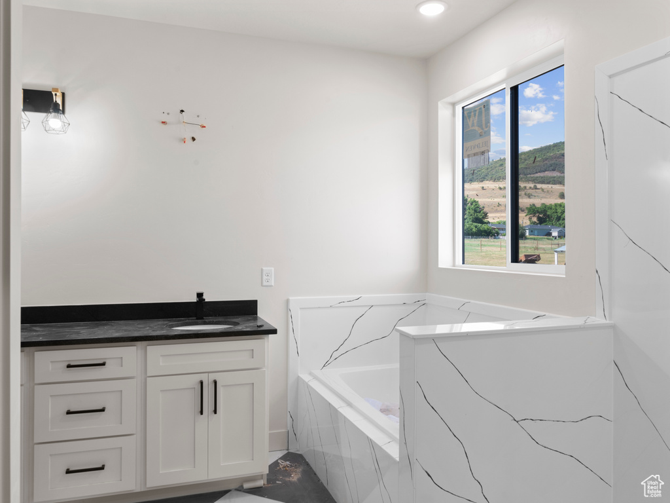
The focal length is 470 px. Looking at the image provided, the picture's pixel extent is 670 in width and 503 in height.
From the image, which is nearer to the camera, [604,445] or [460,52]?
[604,445]

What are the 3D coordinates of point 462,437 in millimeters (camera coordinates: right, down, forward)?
(452, 659, 1658)

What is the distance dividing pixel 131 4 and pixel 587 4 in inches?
88.0

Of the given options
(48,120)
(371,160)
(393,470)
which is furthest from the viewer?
(371,160)

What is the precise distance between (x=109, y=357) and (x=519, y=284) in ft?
6.66

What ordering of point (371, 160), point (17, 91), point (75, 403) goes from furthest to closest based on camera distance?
point (371, 160)
point (75, 403)
point (17, 91)

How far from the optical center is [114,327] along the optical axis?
2371 mm

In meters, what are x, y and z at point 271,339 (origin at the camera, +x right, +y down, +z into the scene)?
(-0.39, 0.54, 2.89)

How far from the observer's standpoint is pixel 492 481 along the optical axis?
1.70m

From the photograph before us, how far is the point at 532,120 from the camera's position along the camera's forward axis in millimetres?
2545

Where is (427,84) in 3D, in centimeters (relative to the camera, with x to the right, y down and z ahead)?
(65, -116, 325)

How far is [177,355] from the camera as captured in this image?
2238mm

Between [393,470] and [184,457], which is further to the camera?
[184,457]

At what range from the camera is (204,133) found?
276cm

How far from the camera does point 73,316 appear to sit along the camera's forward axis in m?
2.52

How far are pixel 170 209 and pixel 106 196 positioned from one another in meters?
0.34

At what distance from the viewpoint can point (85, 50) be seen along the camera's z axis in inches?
101

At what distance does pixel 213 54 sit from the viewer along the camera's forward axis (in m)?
2.79

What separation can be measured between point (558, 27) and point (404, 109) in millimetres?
1169

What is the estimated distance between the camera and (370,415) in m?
2.11

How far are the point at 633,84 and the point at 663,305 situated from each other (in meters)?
0.86

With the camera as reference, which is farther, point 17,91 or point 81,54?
point 81,54

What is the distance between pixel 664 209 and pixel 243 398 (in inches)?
78.5
